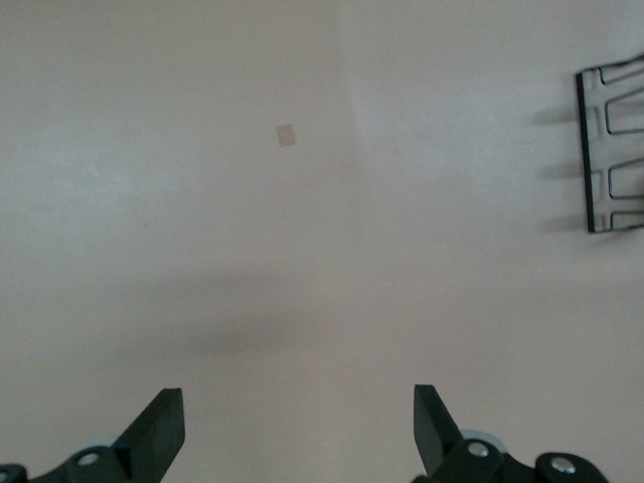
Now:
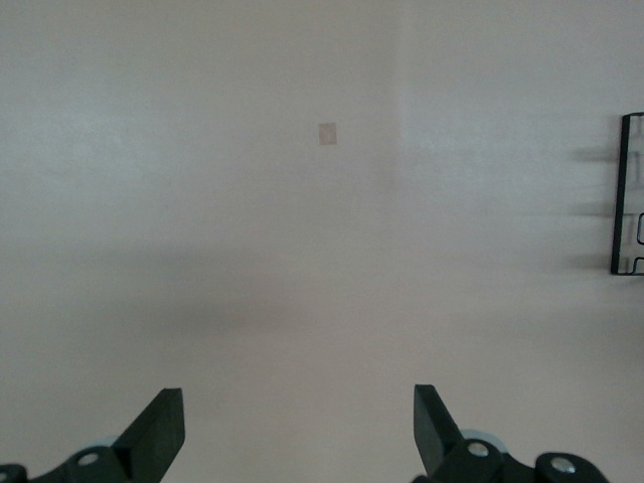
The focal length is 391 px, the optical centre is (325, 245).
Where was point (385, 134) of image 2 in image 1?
[341, 127]
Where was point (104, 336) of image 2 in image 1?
[105, 355]
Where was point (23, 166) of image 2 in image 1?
[12, 206]
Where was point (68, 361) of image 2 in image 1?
[77, 383]
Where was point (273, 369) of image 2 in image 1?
[267, 369]
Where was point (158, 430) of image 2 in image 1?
on the gripper
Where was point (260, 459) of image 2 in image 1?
[267, 457]
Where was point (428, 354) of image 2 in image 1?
[415, 336]
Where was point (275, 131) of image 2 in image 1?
[236, 140]
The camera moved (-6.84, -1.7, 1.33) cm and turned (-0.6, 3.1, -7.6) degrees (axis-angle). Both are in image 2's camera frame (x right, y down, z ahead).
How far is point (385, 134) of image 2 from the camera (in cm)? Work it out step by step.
In image 1: (341, 127)
Lens distortion: small
With the camera's turn undone = (341, 127) rotated by (0.6, -3.1, 7.6) degrees = (336, 125)
Disparity in x = 336 - 385 = -49 px
Pixels from centre = 336 - 325 = 11 px
Depth = (focal length · move right - pixels from centre · move ahead) / disparity = (391 · (-6.84) - 11 · 1.33) / (-49) = (-2674.44 - 14.63) / (-49) = -2689.07 / (-49) = 54.9 cm
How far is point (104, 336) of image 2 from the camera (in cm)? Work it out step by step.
In image 1: (105, 355)
Lens distortion: small
With the camera's turn undone = (105, 355) rotated by (0.6, -3.1, 7.6) degrees = (64, 322)
Disparity in x = 64 - 104 = -40 px
Pixels from centre = 64 - 325 = -261 px
Depth = (focal length · move right - pixels from centre · move ahead) / disparity = (391 · (-6.84) - (-261) · 1.33) / (-40) = (-2674.44 - (-347.13)) / (-40) = -2327.31 / (-40) = 58.2 cm
